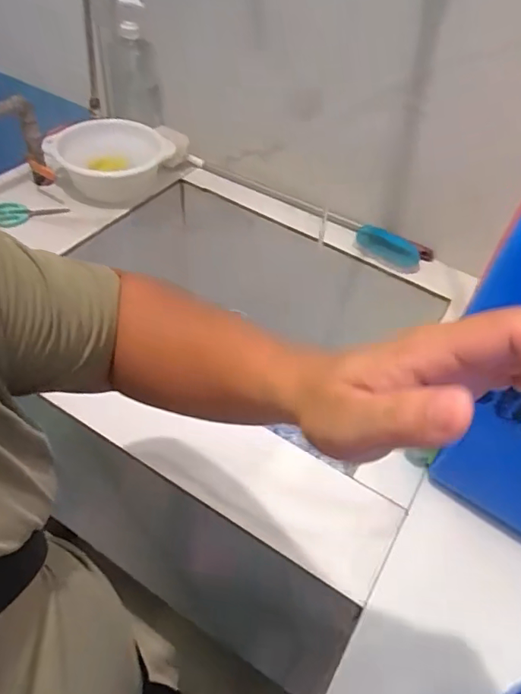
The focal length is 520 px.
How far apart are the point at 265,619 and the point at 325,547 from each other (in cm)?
25.9

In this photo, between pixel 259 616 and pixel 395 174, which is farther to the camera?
pixel 395 174

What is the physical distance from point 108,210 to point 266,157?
1.050 feet

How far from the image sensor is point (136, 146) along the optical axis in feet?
3.40

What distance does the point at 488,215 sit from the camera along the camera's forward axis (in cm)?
97.6

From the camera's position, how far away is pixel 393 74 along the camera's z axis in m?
0.77

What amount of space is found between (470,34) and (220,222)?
20.77 inches

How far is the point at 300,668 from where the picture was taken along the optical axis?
78.0 centimetres

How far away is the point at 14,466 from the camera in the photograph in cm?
30.3

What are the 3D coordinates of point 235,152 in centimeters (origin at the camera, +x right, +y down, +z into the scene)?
(-4.9, -38.6, 102.4)

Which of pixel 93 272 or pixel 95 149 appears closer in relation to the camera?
pixel 93 272

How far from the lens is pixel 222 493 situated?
0.61m

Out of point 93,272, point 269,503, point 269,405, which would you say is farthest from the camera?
point 269,503

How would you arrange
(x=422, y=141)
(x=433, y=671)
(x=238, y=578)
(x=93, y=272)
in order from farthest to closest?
(x=422, y=141)
(x=238, y=578)
(x=433, y=671)
(x=93, y=272)

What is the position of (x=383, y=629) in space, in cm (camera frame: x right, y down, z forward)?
(12.4, 28.4, 52.1)

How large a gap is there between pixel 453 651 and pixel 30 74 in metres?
1.32

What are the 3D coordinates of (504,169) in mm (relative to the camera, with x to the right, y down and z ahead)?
(410, -298, 870)

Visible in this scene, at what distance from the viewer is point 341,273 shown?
38.20 inches

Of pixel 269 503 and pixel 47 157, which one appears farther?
pixel 47 157

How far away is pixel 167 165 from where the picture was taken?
43.30 inches

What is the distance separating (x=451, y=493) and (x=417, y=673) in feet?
0.67

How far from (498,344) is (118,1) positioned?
1011 mm

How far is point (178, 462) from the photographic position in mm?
632
